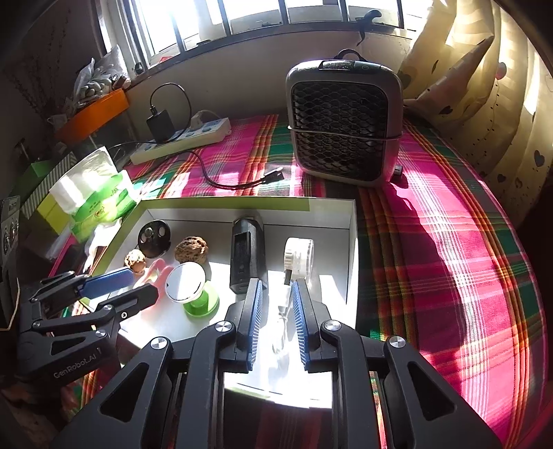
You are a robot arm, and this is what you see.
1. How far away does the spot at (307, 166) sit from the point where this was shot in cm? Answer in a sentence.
The distance between the camera and the spot at (307, 166) comes out to 22.6 centimeters.
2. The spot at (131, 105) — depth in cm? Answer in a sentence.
The spot at (131, 105) appears at a camera distance of 46.6 centimeters.
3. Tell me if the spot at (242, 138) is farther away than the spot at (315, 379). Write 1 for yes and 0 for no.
1
